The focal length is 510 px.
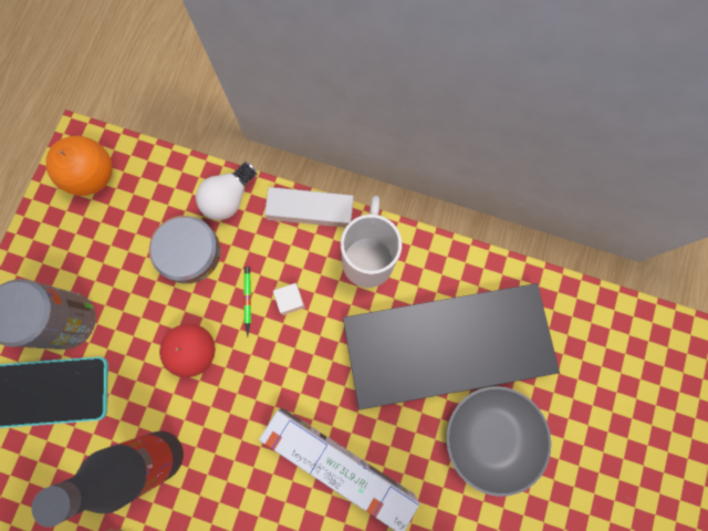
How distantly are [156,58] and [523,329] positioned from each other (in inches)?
56.33

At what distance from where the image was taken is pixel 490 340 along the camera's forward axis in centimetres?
62.7

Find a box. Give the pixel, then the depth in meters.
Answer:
(449, 345), 0.626 meters

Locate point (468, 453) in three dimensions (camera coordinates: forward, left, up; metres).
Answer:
(0.624, -0.141, -0.231)

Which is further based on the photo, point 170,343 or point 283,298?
point 283,298

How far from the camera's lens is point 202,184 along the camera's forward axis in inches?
25.34

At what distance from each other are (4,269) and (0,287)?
5.46 inches

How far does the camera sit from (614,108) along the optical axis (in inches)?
33.09

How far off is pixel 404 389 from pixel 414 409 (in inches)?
1.65

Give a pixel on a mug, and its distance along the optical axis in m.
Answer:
(370, 248), 0.676 m

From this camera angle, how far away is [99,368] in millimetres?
638

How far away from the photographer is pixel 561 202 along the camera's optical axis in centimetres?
124.0

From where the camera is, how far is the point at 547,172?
1116mm

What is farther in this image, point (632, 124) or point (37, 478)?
point (632, 124)

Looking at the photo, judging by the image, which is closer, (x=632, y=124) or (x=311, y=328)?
(x=311, y=328)

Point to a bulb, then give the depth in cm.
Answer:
(224,193), 63.8 cm

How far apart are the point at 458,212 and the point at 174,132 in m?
0.874

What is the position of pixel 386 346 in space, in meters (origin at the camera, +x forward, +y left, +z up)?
(0.625, -0.040, -0.100)

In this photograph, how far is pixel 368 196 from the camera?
147.7 centimetres

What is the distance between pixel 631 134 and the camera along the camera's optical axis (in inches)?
35.09
